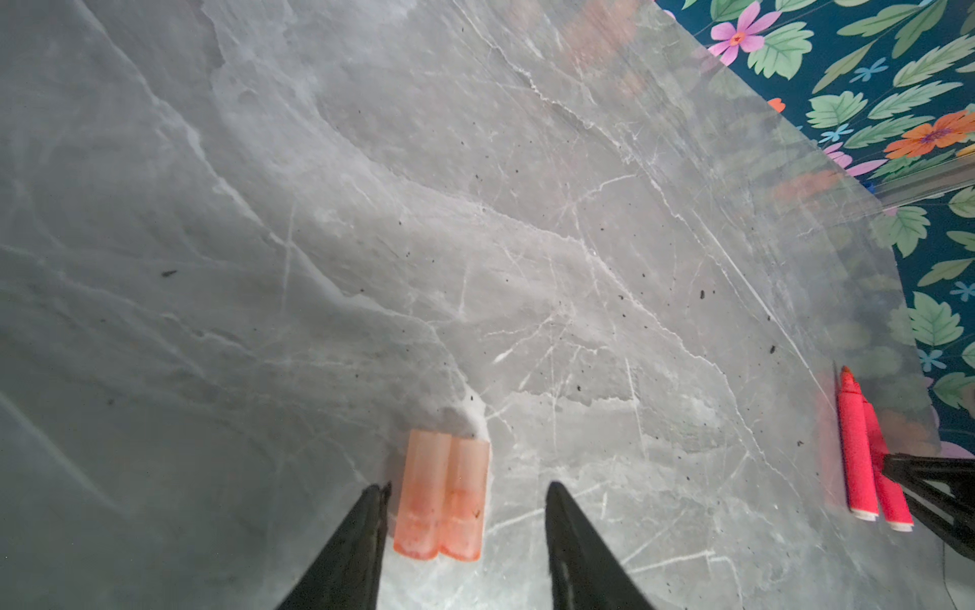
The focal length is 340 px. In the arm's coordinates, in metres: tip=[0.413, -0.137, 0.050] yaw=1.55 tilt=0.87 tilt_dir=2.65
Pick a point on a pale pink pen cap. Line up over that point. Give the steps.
Pale pink pen cap: at (428, 452)
Where the gripper would land: (430, 490)
Gap right in the image ≈ -0.001 m
Gap up in the image ≈ 0.012 m
Image right, in the arm's axes = (cos(yaw), sin(yaw)) = (cos(1.55), sin(1.55)) = (0.021, 1.000)
Image up, in the arm's axes = (-sin(yaw), cos(yaw)) = (-1.000, 0.021)
Move = gap right × image right + gap up × image up = -0.001 × (0.021, 1.000) + 0.012 × (-1.000, 0.021) = (-0.012, -0.001) m
Goal = tip + move = (0.413, -0.137) + (-0.012, -0.001) = (0.401, -0.138) m
Distance to move = √((-0.012)² + (-0.001)²) = 0.012 m
Lined up to begin with (within 0.02 m)? 0.012 < 0.02, so yes
